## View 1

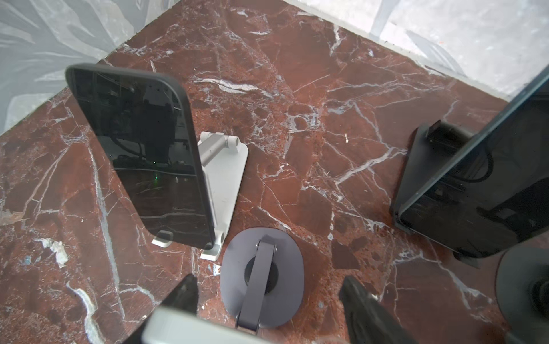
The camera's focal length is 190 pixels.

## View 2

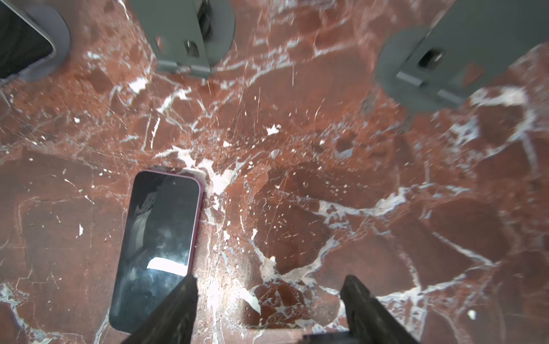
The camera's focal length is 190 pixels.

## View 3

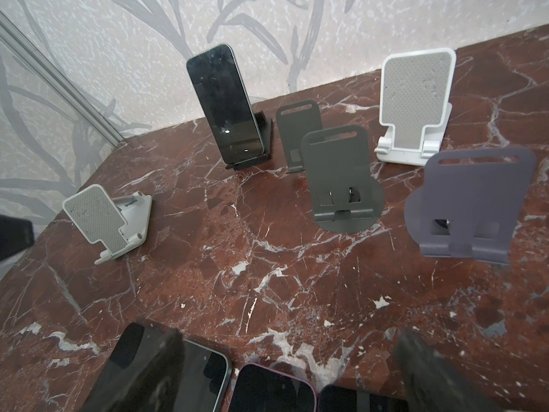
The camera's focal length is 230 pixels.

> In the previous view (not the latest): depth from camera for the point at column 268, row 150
20 cm
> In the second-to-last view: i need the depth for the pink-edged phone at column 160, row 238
19 cm
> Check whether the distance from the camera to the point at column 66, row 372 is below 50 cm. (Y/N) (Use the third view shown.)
Y
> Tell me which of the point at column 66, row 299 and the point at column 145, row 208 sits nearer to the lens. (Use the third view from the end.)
the point at column 145, row 208
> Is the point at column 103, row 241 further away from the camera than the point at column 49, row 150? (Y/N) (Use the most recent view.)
N
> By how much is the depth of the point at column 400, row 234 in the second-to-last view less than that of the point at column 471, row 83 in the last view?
12 cm
